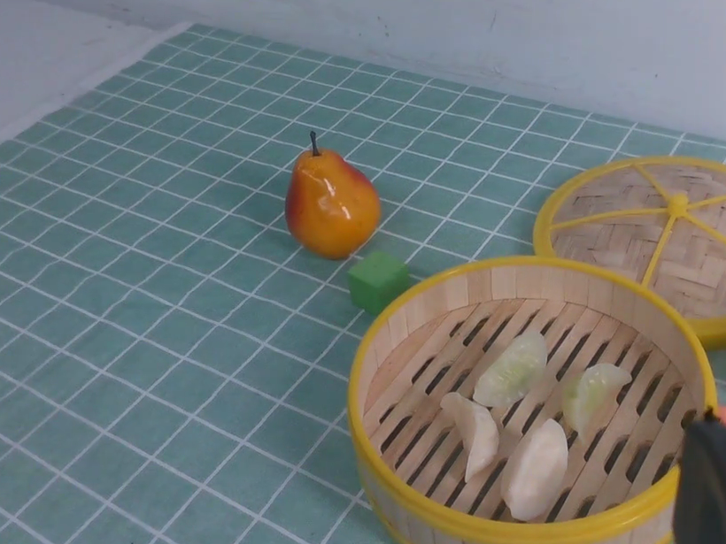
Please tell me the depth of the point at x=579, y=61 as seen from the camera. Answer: 811 mm
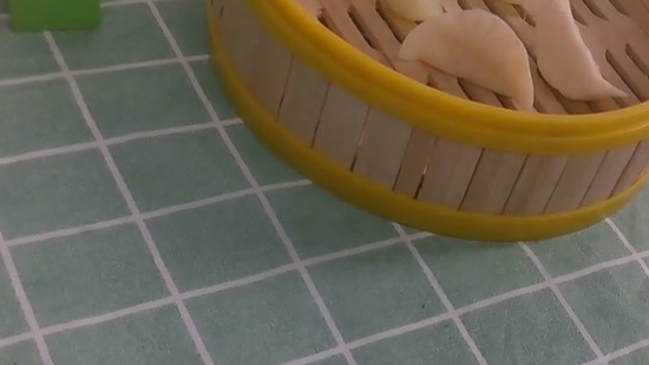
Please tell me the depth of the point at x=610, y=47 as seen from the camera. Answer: 477 mm
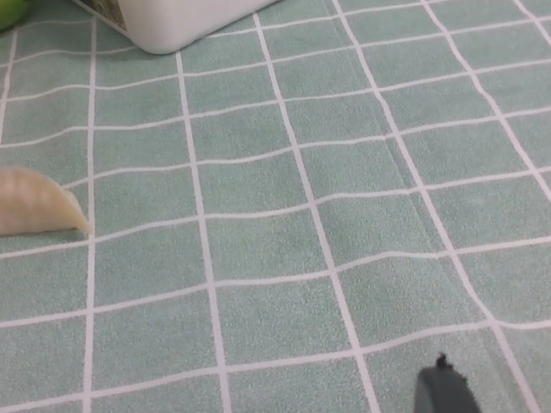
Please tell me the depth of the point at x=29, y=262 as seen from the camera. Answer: 315 mm
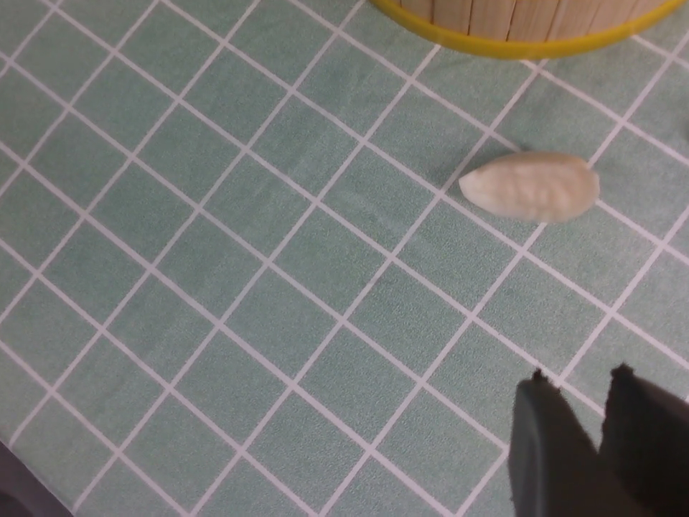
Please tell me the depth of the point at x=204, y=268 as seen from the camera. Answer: 334 mm
